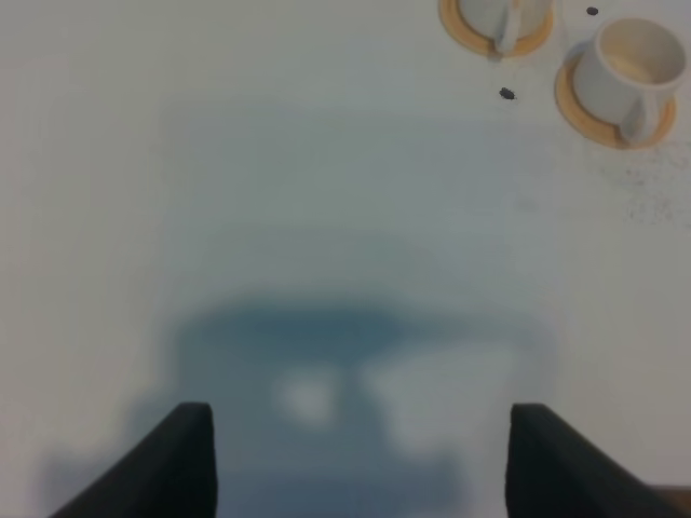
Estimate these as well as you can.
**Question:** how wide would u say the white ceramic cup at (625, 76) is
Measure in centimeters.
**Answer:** 5.5

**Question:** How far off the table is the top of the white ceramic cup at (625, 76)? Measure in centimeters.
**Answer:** 4.6

